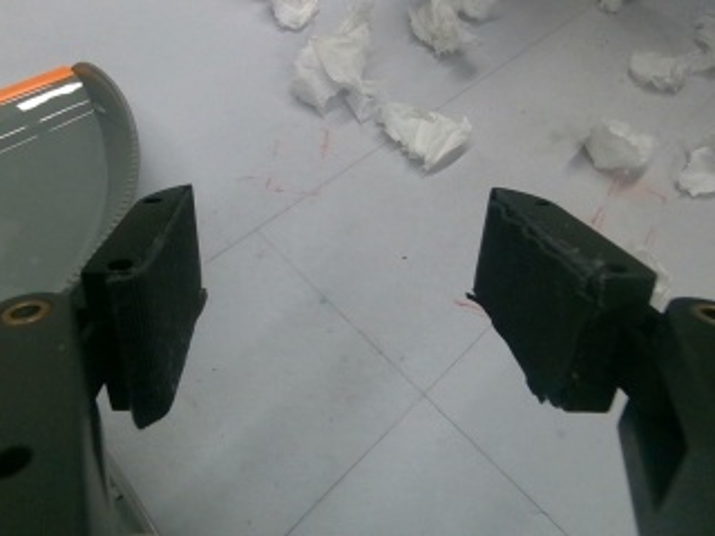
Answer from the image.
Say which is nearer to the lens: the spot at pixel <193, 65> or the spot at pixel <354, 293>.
the spot at pixel <354, 293>
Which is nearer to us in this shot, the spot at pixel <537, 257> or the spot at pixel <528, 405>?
the spot at pixel <537, 257>
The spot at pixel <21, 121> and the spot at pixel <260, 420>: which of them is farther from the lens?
the spot at pixel <21, 121>
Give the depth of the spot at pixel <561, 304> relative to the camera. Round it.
9 centimeters
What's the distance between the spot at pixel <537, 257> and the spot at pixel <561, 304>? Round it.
1 centimeter
